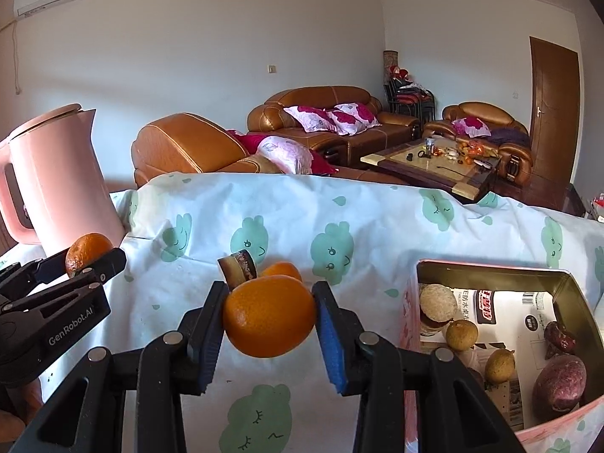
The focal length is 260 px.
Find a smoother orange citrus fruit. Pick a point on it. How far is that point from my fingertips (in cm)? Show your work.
Where the fingertips would meet: at (270, 292), depth ≈ 12.9 cm
Smoother orange citrus fruit: at (269, 316), depth ≈ 9.4 cm
Ahead = object depth - fingertip depth = 9.4 - 12.9 = -3.5 cm
Right of the fingertips ≈ -0.1 cm
Down from the fingertips ≈ 0.0 cm
Distance = √(ahead² + right² + down²) = √((-3.5)² + (-0.1)² + 0.0²) = 3.5 cm
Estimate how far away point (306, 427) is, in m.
0.12
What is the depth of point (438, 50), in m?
2.75
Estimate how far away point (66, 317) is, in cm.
8.9
